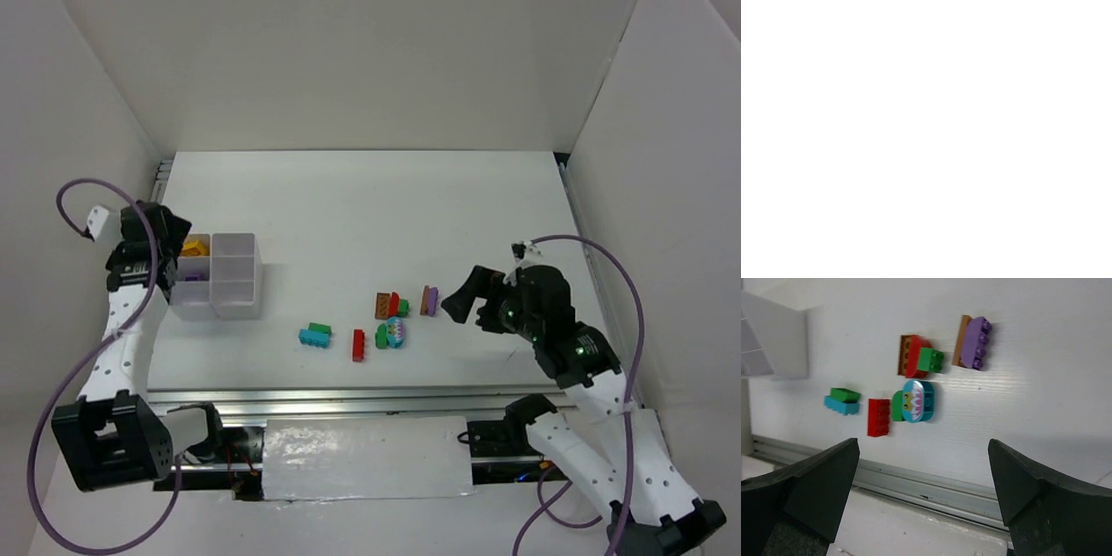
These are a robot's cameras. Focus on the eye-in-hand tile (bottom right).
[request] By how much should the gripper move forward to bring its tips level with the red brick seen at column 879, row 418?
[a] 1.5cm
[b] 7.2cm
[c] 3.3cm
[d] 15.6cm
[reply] [d] 15.6cm
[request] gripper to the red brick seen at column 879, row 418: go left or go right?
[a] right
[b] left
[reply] [b] left
